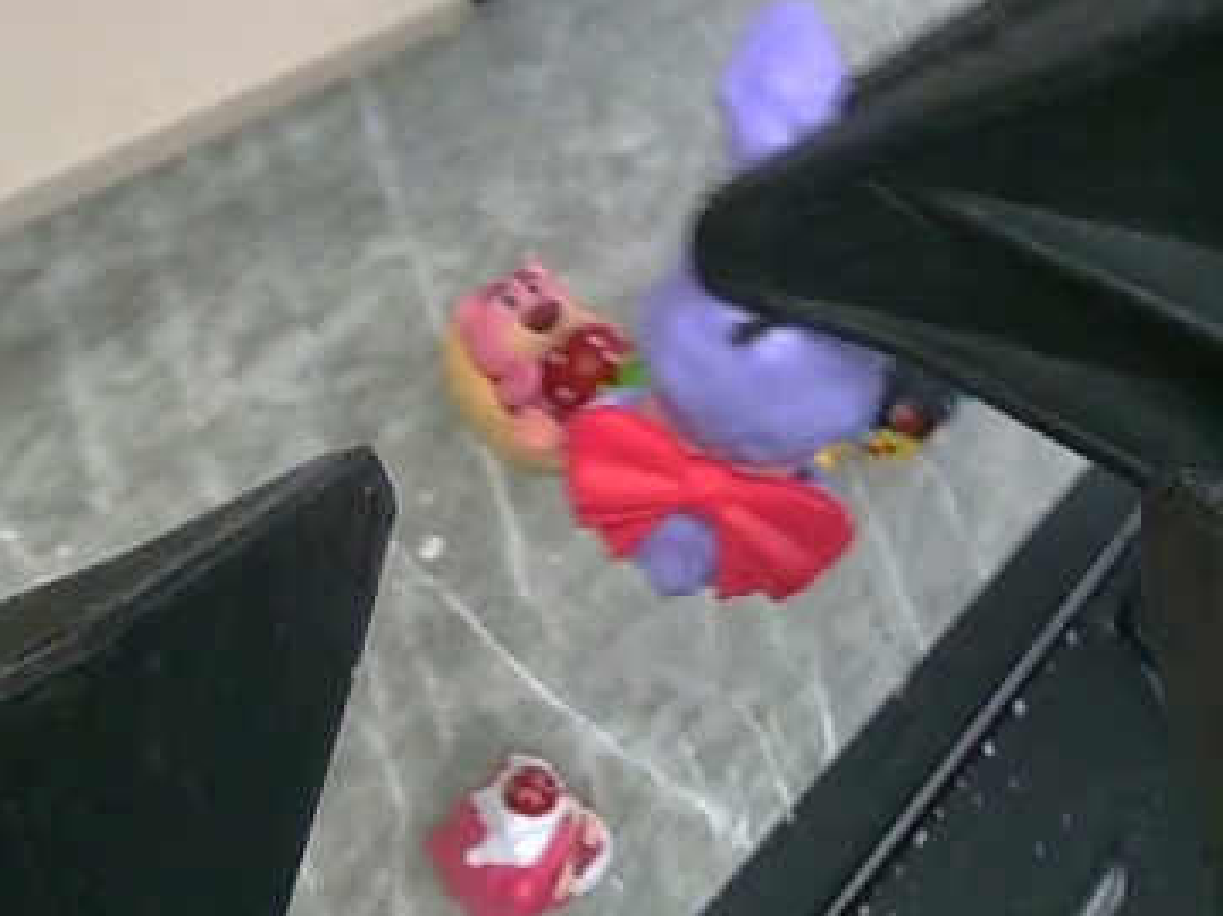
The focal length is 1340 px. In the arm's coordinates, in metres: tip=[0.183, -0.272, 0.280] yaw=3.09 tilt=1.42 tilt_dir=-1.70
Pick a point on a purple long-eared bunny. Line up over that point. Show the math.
Purple long-eared bunny: pixel (757, 393)
Where the gripper would land: (327, 827)
Offset right in the image: about 0.009 m
Offset up in the image: about 0.023 m
Image right, in the arm's axes = (cos(yaw), sin(yaw)) = (cos(3.09), sin(3.09)) = (-0.999, 0.052)
Image up, in the arm's axes = (-sin(yaw), cos(yaw)) = (-0.052, -0.999)
Move = offset right * image right + offset up * image up = 0.009 * (-0.999, 0.052) + 0.023 * (-0.052, -0.999) = (-0.010, -0.023) m
Goal = tip + move = (0.183, -0.272) + (-0.010, -0.023) = (0.173, -0.295) m
Distance to move = sqrt((-0.010)^2 + (-0.023)^2) = 0.025 m
Already lined up (within 0.02 m)? 0.025 >= 0.02, so no
